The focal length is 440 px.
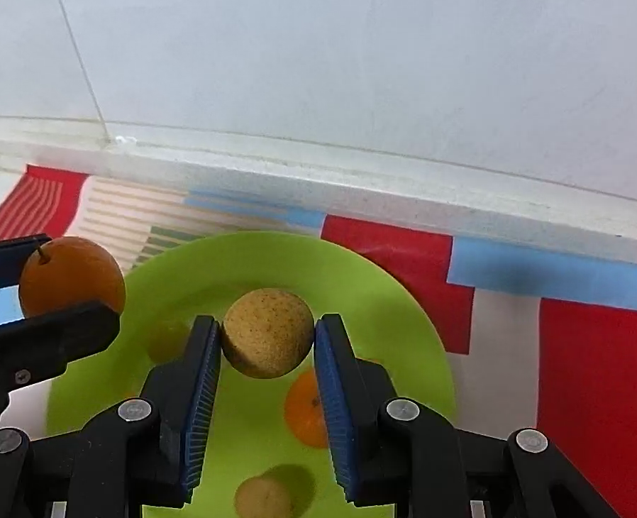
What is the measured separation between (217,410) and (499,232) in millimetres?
199

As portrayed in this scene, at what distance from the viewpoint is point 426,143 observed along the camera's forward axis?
0.250 meters

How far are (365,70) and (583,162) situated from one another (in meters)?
0.143

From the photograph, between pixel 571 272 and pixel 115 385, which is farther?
pixel 571 272

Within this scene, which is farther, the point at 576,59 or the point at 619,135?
the point at 619,135

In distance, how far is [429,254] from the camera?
0.270 meters

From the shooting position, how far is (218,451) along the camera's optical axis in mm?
206

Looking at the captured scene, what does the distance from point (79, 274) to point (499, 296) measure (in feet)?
0.771

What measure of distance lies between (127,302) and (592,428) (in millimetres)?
288

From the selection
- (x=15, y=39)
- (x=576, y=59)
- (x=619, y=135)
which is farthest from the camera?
(x=15, y=39)

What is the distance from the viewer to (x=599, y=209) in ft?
0.790

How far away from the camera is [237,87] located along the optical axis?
251mm

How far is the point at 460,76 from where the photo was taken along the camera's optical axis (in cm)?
21.0

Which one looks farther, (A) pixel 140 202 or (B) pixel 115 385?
(A) pixel 140 202

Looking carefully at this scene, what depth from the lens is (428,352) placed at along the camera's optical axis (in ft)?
0.734

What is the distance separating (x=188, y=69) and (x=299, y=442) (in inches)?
8.99

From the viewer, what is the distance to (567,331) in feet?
0.794

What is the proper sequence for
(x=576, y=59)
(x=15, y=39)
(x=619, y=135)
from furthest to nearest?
(x=15, y=39) > (x=619, y=135) > (x=576, y=59)

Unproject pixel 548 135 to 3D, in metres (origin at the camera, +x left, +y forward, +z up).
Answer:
(-0.135, 0.220, 0.066)

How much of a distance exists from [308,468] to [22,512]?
0.169 meters

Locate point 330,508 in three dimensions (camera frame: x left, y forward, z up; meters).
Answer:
(-0.009, 0.184, -0.119)

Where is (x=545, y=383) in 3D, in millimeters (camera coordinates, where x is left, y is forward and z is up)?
(-134, 225, -75)

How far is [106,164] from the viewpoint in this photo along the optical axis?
1.040ft
